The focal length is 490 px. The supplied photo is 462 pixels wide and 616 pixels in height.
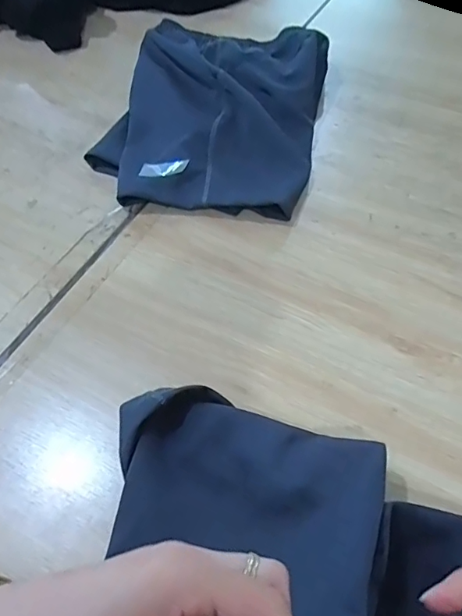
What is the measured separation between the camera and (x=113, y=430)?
16.46 inches

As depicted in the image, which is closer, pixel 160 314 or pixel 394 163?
pixel 160 314

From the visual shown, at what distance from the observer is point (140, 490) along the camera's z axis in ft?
1.199

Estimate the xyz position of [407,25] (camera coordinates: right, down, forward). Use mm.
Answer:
(337, -539, 939)

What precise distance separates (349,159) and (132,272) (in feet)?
0.988

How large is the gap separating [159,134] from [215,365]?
0.324m

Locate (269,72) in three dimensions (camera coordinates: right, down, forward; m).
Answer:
(0.051, -0.313, 0.654)

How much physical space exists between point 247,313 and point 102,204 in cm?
22.6

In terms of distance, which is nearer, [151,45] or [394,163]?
[394,163]

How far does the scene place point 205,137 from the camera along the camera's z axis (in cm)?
60.3

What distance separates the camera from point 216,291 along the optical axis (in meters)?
0.500

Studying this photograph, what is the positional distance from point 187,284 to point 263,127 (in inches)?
9.30

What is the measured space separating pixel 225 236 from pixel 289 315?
0.126 m

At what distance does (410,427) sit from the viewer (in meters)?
0.412

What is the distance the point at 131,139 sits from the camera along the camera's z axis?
622 mm

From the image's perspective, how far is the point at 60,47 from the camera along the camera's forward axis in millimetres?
781

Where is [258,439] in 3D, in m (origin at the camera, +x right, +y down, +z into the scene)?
(0.022, 0.104, 0.389)

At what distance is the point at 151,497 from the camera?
36.2cm

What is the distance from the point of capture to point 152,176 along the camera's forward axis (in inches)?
22.43

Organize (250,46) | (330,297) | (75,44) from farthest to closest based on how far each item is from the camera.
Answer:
1. (75,44)
2. (250,46)
3. (330,297)

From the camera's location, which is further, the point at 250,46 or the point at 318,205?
the point at 250,46

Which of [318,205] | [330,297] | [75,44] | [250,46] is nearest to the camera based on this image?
[330,297]

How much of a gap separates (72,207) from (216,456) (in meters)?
0.346
